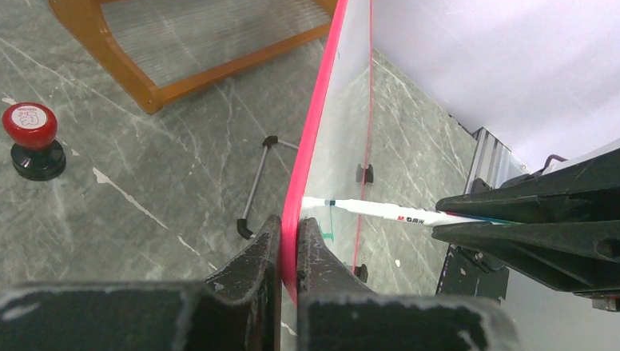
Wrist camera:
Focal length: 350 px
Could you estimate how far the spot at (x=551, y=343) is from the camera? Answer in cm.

55.6 centimetres

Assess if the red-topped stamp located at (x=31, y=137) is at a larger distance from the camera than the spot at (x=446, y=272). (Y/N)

N

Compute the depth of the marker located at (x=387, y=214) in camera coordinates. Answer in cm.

19.9 centimetres

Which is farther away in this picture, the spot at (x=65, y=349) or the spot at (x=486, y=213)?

the spot at (x=486, y=213)

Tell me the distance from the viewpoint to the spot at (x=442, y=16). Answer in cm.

71.8 centimetres

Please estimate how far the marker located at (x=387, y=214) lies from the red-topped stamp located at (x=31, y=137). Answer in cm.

29.2 centimetres

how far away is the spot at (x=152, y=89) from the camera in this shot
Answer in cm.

39.6 centimetres

